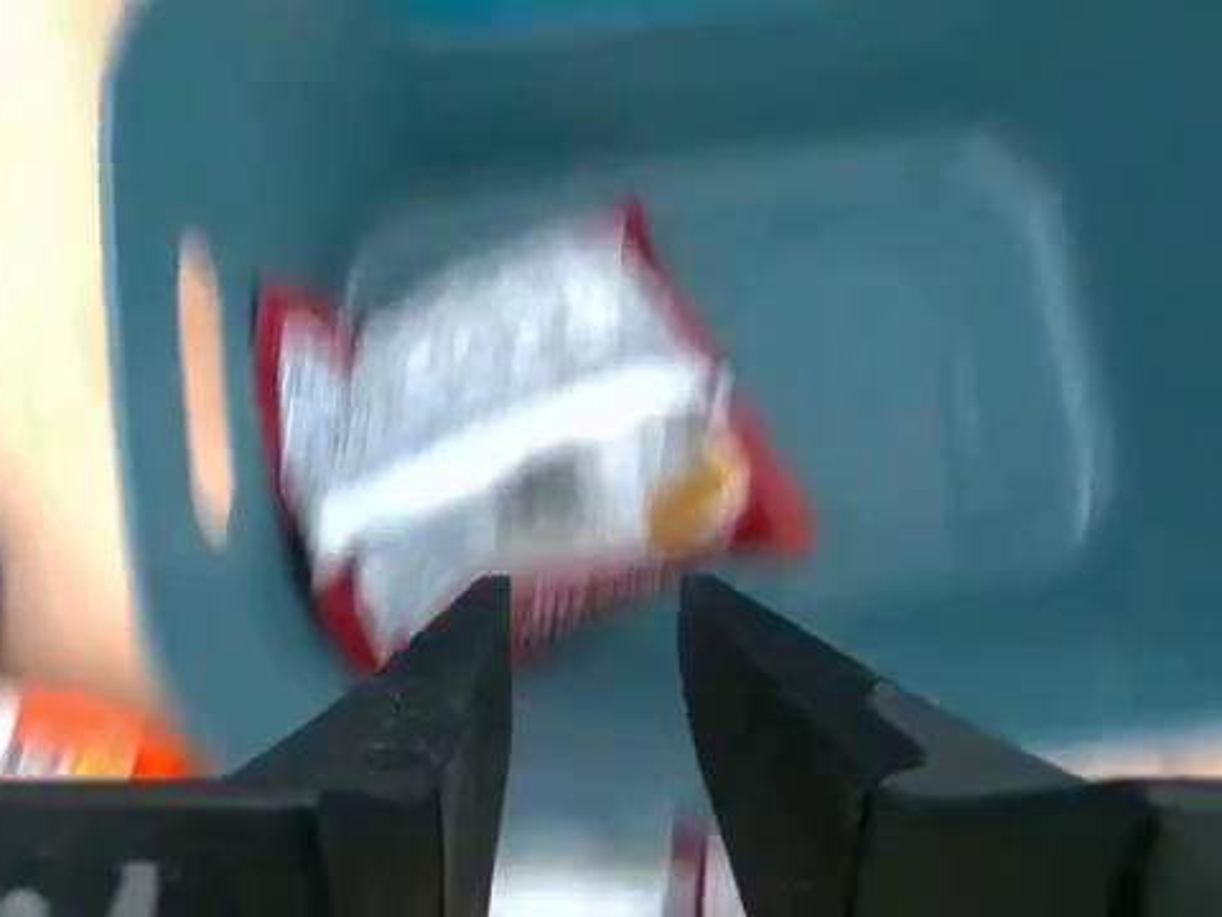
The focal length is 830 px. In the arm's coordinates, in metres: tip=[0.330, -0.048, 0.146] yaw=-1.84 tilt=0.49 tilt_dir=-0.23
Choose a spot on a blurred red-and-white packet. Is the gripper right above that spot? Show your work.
Blurred red-and-white packet: at (520, 436)
Going straight down, the gripper lands at: (572, 587)
Error right in the image ≈ -0.014 m
Error up in the image ≈ 0.037 m
Image right, in the arm's axes = (cos(yaw), sin(yaw)) = (cos(-1.84), sin(-1.84)) = (-0.266, -0.964)
Image up, in the arm's axes = (-sin(yaw), cos(yaw)) = (0.964, -0.266)
Move = error right × image right + error up × image up = -0.014 × (-0.266, -0.964) + 0.037 × (0.964, -0.266) = (0.039, 0.004) m
Goal = tip + move = (0.330, -0.048) + (0.039, 0.004) = (0.369, -0.044) m
Length of the move = √(0.039² + 0.004²) = 0.039 m
Lined up (within 0.02 m)? 0.039 ≥ 0.02, so no
